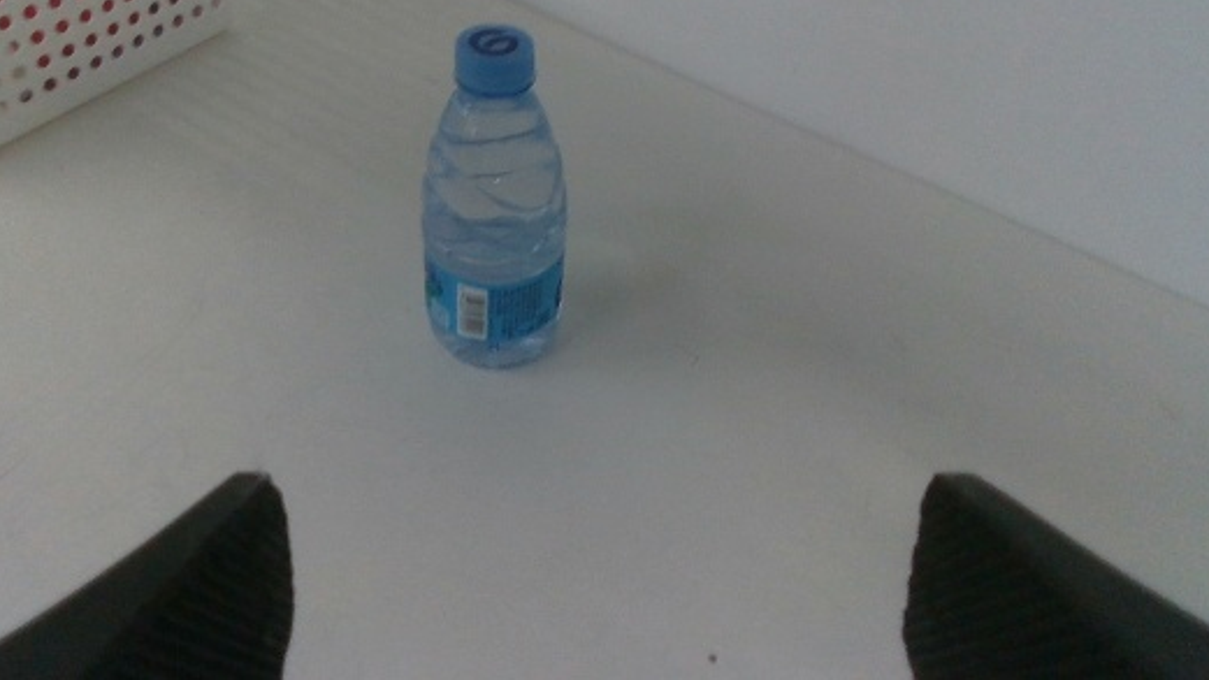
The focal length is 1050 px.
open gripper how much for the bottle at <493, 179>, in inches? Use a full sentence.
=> The bottle at <493, 179> has a width of 2.4 inches.
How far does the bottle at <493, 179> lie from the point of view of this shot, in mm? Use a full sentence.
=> The camera sees the bottle at <493, 179> at a depth of 424 millimetres.
